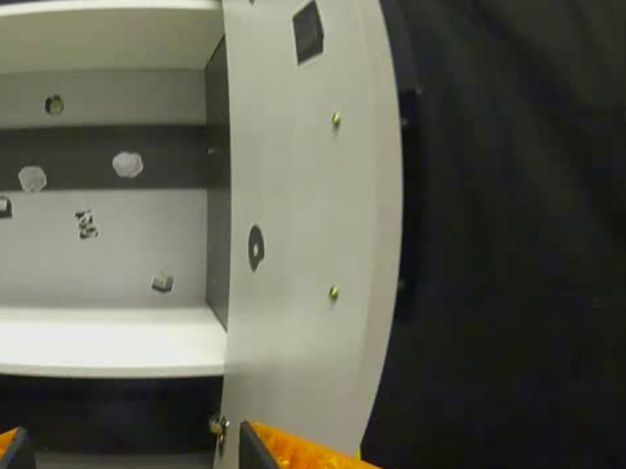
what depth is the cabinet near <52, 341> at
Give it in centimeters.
44.2 cm
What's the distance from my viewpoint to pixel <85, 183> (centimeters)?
63.9 cm
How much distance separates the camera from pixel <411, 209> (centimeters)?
112.9 cm
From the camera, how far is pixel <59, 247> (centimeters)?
62.9 cm
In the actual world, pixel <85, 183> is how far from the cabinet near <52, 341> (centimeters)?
33.3 cm
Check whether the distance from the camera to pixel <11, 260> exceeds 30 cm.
Yes
